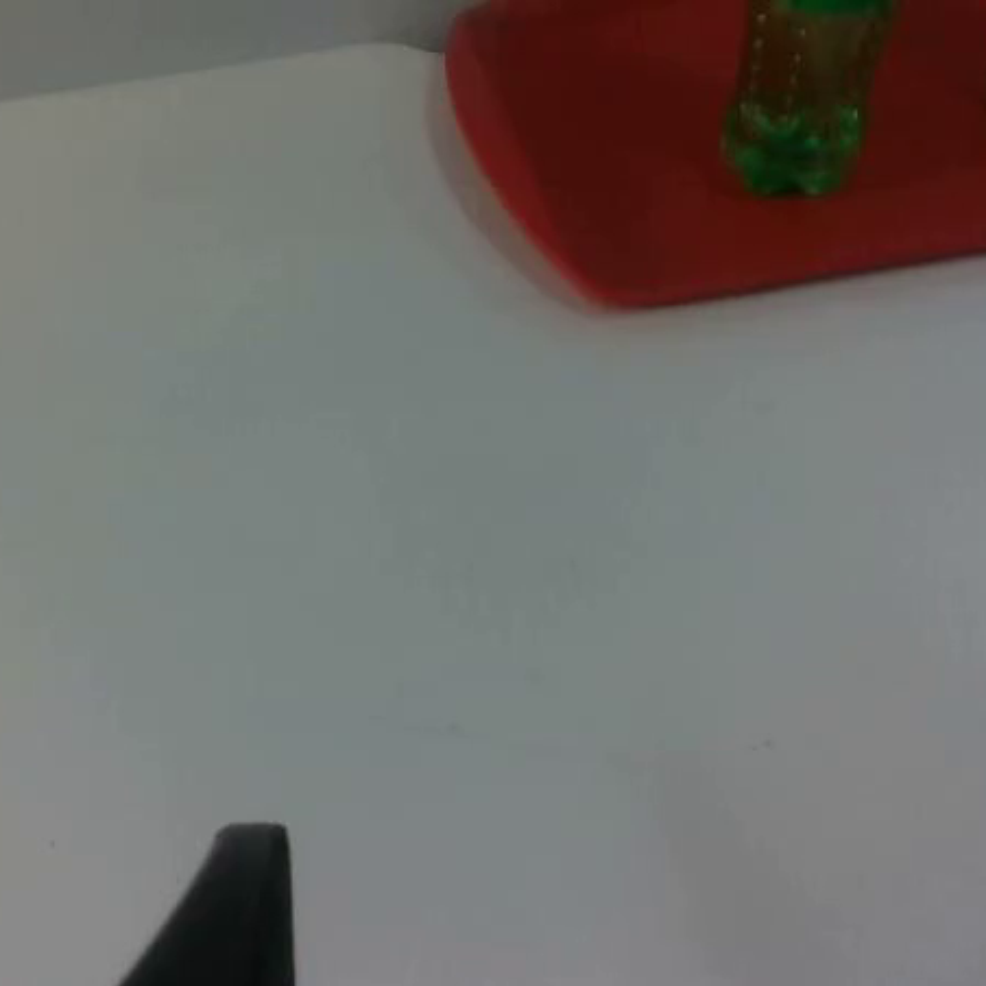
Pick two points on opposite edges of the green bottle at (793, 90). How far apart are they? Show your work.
True size: about 5.8 cm
Edges: (739, 81), (865, 104)
Apparent size = sqrt((865 - 739)^2 + (104 - 81)^2) = 128 px
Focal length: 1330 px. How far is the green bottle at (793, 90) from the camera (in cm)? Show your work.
Depth = focal length * true size / apparent size = 1330 * 5.8 / 128 = 60.3 cm
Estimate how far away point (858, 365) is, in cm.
57.5
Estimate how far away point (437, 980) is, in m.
0.41
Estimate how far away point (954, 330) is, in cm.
58.7
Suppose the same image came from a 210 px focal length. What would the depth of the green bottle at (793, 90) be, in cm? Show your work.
Depth = focal length * true size / apparent size = 210 * 5.8 / 128 = 9.5 cm
